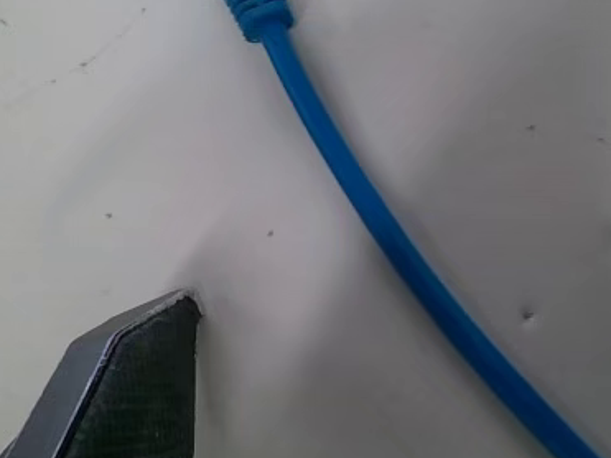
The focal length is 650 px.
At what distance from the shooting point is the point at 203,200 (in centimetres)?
11.0

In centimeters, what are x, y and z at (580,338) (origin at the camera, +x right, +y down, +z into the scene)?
(4.2, 1.7, 9.5)

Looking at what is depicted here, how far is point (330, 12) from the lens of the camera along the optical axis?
0.372ft

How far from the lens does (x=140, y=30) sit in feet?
0.39

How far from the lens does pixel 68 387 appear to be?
73 millimetres

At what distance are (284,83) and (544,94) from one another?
0.141 feet

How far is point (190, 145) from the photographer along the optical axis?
0.368ft

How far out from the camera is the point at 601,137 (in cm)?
10.2

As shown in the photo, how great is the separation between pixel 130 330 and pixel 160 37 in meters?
0.06

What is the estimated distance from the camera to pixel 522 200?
101mm

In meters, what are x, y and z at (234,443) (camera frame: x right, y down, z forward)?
(-0.011, 0.033, 0.100)

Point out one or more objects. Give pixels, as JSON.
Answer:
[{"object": "cable", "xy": [392, 236]}]

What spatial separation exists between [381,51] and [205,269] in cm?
4.7

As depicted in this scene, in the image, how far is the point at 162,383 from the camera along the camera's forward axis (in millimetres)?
85

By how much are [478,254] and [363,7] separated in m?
0.05
